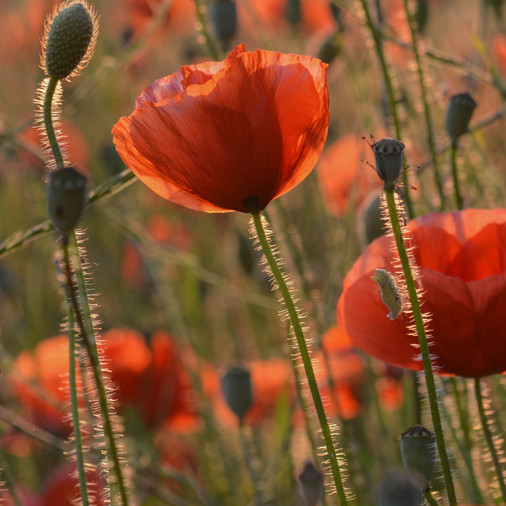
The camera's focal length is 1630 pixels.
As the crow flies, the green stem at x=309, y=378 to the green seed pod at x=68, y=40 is eleven centimetres.
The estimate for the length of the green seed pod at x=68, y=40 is two centimetres.
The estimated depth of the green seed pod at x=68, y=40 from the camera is forty-four centimetres.
